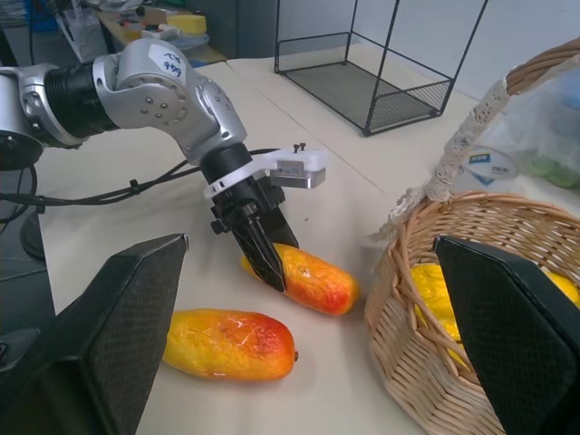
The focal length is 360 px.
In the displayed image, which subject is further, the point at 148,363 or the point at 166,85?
the point at 166,85

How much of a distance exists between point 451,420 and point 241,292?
195mm

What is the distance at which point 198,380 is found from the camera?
0.278 meters

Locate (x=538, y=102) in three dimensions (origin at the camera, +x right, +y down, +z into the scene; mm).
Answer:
(372, -165, 518)

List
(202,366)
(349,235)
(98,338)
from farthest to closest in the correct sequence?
(349,235), (202,366), (98,338)

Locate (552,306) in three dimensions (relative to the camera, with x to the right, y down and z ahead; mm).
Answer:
(47, 16, 62)

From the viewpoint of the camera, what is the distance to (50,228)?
0.390m

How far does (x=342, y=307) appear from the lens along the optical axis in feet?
1.020

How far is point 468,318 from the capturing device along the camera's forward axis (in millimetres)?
84

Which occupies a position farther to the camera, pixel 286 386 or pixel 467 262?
pixel 286 386

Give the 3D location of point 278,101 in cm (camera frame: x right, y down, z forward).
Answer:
(-1.1, -21.5, 67.1)

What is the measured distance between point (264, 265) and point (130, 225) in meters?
0.181

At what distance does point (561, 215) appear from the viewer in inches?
12.56

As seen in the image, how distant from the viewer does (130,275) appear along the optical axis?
68 mm

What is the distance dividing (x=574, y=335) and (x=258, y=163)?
0.896 ft

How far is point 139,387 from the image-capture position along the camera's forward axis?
6.9cm

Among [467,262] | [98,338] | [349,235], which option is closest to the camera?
[98,338]

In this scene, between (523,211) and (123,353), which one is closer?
(123,353)

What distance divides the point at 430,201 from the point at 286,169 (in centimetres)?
12.4

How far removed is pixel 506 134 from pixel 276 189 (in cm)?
41.4

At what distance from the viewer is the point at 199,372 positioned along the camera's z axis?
26.1 cm

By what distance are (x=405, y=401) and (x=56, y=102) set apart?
346mm

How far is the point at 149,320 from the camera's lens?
0.075 m
